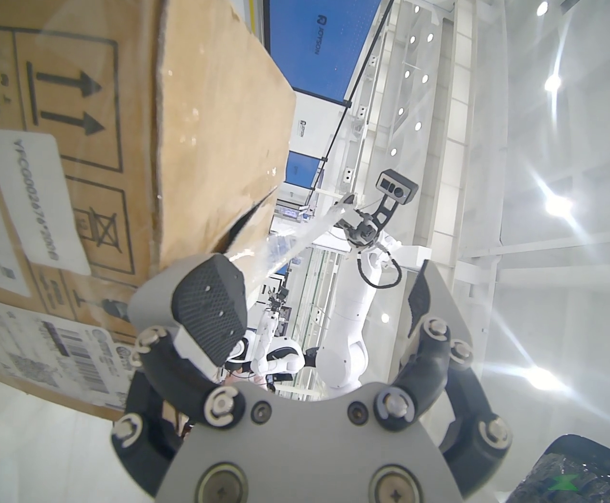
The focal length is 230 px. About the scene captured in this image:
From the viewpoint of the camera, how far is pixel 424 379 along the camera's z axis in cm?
6.9

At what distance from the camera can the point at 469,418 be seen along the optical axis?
0.067m

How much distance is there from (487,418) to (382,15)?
9.382 feet

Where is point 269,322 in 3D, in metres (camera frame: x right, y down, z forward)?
(-0.287, 0.577, 1.851)

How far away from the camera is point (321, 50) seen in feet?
7.415

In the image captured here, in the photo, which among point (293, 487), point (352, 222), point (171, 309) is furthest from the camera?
point (352, 222)

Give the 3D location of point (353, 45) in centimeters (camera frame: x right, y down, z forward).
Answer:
(46.5, -201.1, 212.8)

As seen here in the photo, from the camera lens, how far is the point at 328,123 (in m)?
3.280

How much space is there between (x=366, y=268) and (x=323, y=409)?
454 millimetres

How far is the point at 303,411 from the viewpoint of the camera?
0.065 meters

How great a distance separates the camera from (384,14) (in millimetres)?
1801

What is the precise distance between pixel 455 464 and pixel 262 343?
1831 millimetres

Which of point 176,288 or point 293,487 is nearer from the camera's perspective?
point 293,487

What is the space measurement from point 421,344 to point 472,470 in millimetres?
38

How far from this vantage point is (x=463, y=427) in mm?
67

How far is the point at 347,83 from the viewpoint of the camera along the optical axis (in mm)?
2567

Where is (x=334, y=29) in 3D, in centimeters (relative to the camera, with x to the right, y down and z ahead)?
(26.9, -207.9, 201.8)

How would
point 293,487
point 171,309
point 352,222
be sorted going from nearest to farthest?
point 293,487 < point 171,309 < point 352,222

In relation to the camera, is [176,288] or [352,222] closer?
[176,288]

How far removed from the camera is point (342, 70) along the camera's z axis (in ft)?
7.968

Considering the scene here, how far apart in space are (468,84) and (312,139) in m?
6.108

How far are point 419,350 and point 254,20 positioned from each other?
293.4cm

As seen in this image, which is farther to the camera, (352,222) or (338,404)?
(352,222)
